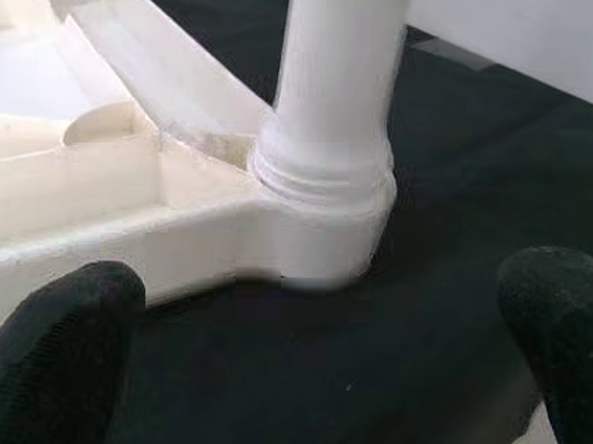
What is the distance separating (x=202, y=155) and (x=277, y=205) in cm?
3.5

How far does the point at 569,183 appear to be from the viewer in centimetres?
30.8

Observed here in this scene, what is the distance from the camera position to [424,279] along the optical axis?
227 mm

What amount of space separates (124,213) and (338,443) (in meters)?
0.112

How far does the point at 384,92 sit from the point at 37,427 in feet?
0.474

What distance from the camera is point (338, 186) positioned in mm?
188

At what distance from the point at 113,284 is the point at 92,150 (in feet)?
0.413

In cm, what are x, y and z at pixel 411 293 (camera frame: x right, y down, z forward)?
(4.3, 2.7, 22.0)

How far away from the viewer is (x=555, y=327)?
81 millimetres

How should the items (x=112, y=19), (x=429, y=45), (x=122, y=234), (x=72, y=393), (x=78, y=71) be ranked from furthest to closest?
(x=429, y=45), (x=112, y=19), (x=78, y=71), (x=122, y=234), (x=72, y=393)

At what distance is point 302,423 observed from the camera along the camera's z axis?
6.76 inches

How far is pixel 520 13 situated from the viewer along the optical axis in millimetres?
413

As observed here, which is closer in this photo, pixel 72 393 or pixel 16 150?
pixel 72 393

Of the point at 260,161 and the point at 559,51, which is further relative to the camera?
the point at 559,51

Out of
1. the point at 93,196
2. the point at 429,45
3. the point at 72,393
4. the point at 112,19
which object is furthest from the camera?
the point at 429,45

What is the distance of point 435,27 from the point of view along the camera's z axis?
46.2 cm

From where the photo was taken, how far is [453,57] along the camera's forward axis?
0.437 metres

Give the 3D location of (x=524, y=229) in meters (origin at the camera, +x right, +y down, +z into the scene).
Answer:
(0.105, 0.003, 0.268)

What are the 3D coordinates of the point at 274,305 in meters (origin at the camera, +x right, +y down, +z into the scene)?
(-0.007, 0.029, 0.204)

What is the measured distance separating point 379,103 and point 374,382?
0.292ft

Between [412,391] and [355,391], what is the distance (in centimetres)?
2.0

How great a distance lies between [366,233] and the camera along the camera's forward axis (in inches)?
7.99
